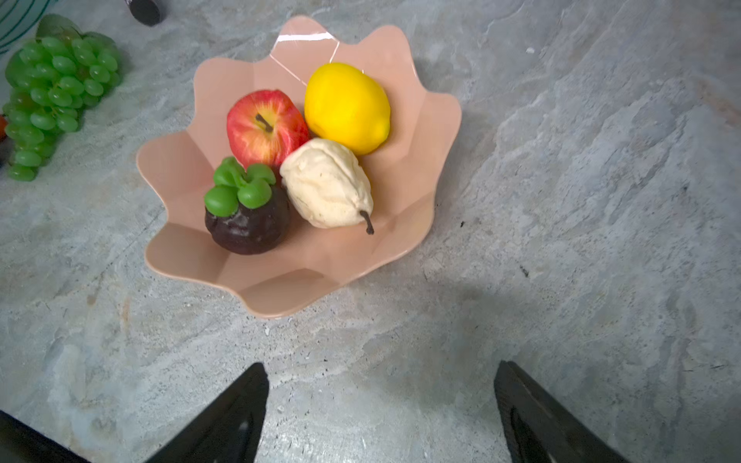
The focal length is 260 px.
The salmon-pink fruit bowl at [279, 280] is the target; the vertical direction the yellow lemon needs to travel in the image is down.
Sliding the salmon-pink fruit bowl at [279, 280] over to the red apple would move it in the image in this vertical direction: up.
